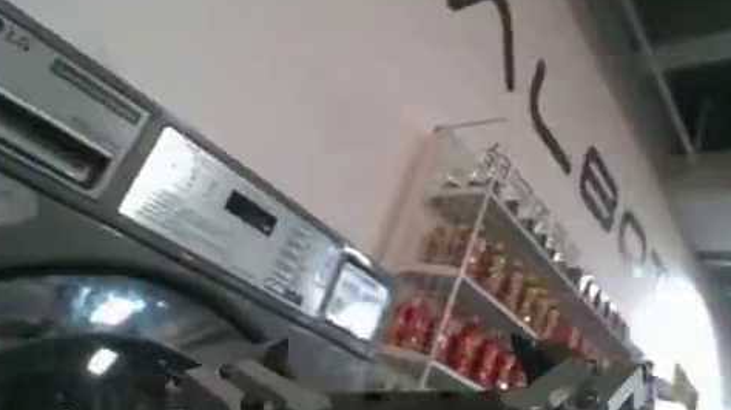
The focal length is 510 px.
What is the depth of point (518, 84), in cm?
286.5
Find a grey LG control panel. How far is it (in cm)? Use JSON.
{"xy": [213, 210], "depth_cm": 59.6}
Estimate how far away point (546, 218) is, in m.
3.202
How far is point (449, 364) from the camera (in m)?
1.938
